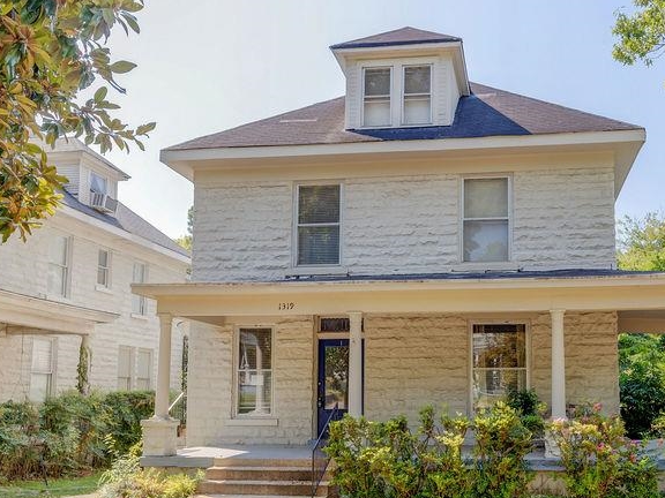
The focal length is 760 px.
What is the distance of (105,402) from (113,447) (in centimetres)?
120

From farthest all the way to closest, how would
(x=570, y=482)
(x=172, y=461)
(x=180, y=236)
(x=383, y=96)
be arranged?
(x=180, y=236), (x=383, y=96), (x=172, y=461), (x=570, y=482)

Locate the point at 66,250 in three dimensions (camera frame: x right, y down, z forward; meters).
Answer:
(-6.88, 0.04, 20.60)

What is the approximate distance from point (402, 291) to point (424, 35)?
5.78 m

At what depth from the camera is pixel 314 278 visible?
14.3 meters

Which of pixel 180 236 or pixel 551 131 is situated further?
pixel 180 236

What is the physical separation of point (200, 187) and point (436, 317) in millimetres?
5324

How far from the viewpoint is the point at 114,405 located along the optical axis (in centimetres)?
1952

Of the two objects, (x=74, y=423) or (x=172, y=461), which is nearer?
(x=172, y=461)

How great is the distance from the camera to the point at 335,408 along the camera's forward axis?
14383 mm

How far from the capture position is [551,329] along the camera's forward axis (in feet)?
42.9

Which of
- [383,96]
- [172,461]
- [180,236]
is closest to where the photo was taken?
[172,461]

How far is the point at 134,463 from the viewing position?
12764 millimetres

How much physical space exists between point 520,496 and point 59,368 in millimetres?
14289

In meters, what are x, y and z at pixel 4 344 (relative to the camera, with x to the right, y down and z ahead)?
(-7.77, 2.27, 19.02)

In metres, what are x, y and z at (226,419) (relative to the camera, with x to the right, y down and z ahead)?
(-1.96, 3.21, 14.64)

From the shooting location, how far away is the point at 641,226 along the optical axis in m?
40.6

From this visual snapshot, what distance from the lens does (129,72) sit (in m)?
5.50

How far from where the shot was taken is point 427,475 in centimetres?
1078

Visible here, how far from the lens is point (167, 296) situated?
1314 centimetres

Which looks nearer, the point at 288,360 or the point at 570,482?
the point at 570,482

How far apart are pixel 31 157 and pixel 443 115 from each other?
9.81 meters

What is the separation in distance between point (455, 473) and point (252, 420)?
5010mm
